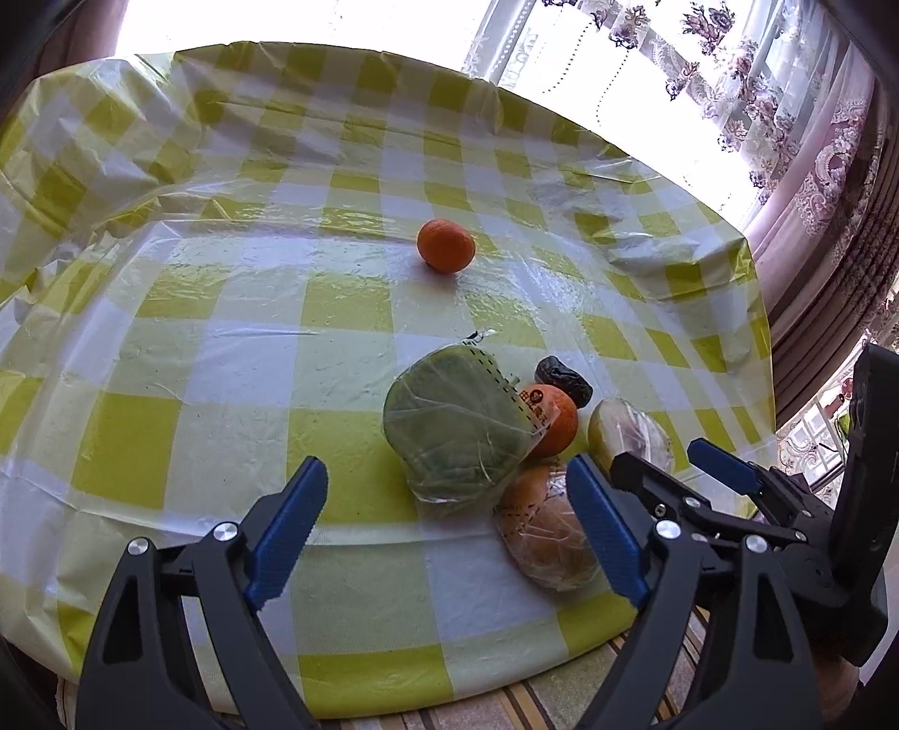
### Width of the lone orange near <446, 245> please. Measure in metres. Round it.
0.05 metres

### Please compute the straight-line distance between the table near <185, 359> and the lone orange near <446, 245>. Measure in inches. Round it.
8 inches

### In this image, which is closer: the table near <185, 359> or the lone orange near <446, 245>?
the table

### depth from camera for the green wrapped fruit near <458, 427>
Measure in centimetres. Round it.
14 centimetres

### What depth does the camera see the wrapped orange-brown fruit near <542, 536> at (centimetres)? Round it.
13 centimetres

